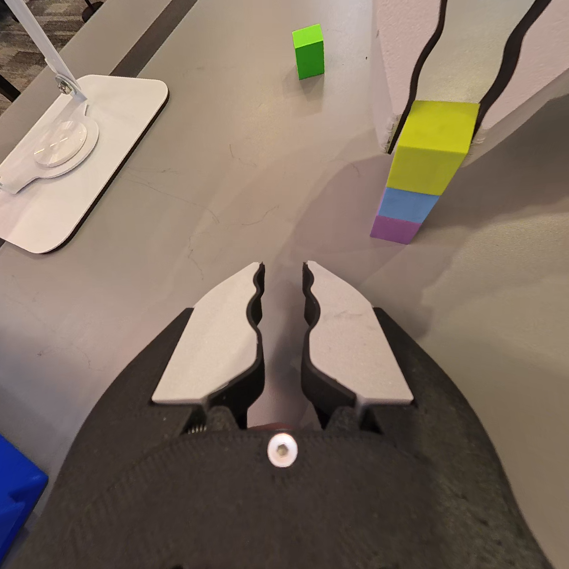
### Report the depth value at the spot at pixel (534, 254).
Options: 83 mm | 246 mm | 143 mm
143 mm

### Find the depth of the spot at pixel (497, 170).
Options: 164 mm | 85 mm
164 mm

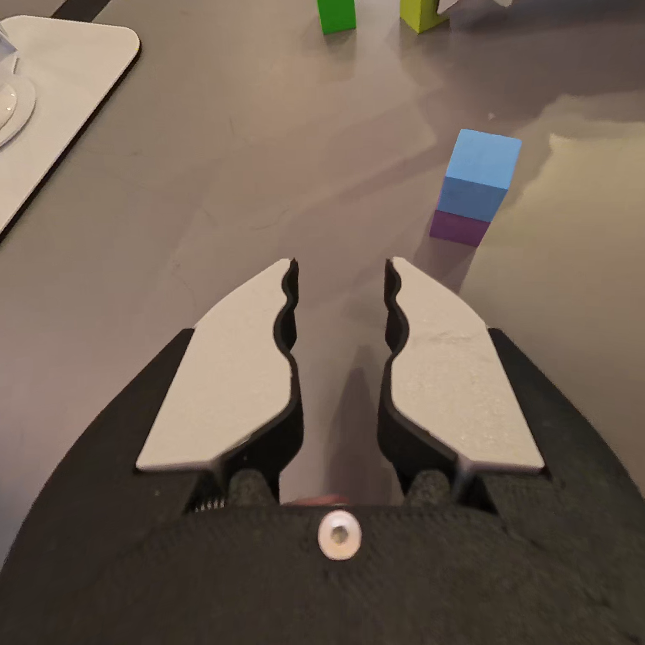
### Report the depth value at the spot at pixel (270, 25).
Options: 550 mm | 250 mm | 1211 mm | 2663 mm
250 mm

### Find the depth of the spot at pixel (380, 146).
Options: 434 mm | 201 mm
201 mm

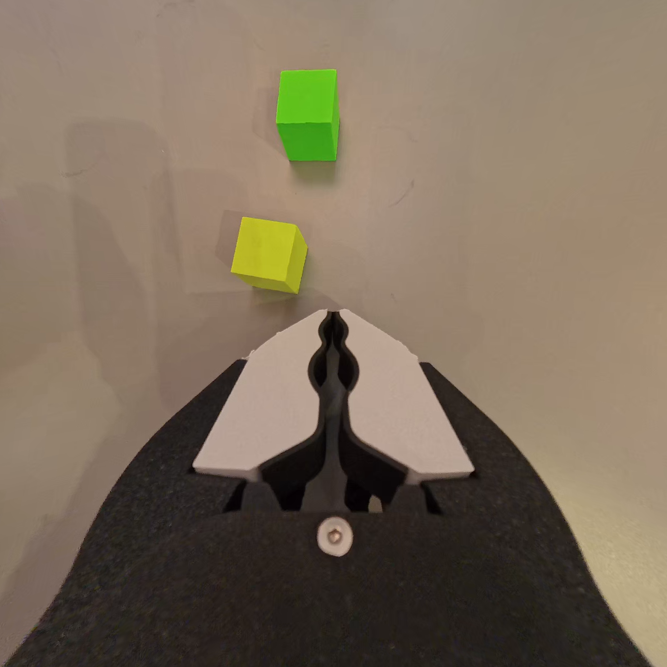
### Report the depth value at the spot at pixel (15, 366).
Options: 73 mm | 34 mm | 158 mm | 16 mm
158 mm

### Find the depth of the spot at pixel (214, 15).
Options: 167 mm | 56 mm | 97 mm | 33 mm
167 mm

